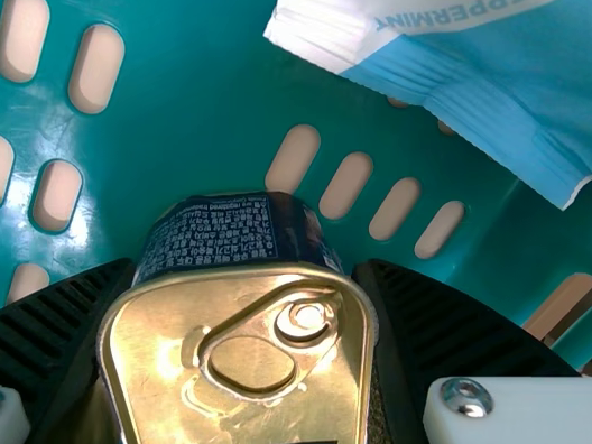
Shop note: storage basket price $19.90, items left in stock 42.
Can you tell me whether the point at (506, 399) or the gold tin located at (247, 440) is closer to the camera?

The point at (506, 399) sits closer.

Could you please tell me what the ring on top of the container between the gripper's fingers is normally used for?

Pulling the lid open

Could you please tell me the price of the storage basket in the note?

$19.90

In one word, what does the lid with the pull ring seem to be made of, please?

Metal

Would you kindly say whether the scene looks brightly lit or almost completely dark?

Brightly lit

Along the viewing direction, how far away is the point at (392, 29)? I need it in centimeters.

About 8.3 cm from the camera.

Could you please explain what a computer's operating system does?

It manages the computer's hardware and lets other programs run.

